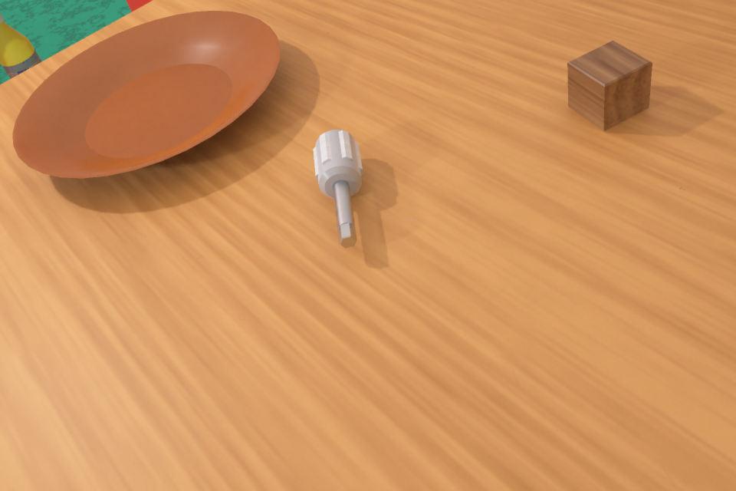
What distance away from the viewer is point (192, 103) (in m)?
0.510

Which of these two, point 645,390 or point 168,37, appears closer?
point 645,390

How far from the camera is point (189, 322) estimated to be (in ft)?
1.210

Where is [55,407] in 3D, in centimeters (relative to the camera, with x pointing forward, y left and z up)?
(34.9, 15.4, -8.0)

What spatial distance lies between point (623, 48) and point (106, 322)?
32.2cm

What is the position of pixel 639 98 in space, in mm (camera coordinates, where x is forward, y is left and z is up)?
(396, -151, 82)

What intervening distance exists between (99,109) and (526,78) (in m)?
0.313

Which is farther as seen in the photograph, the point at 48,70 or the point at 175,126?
the point at 48,70

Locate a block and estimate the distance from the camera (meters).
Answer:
(609,84), 0.379 meters

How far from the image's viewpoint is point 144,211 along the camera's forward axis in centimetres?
44.2

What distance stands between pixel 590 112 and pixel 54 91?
15.27 inches

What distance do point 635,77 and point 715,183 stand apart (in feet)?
0.239

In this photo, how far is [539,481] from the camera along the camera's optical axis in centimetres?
27.2

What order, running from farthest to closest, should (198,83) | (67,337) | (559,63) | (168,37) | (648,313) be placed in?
(168,37) > (198,83) > (559,63) > (67,337) > (648,313)

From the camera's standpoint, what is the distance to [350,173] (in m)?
0.392

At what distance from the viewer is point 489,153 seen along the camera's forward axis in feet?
1.343

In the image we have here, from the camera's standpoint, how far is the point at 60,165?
1.528ft

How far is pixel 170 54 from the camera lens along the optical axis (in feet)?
1.835
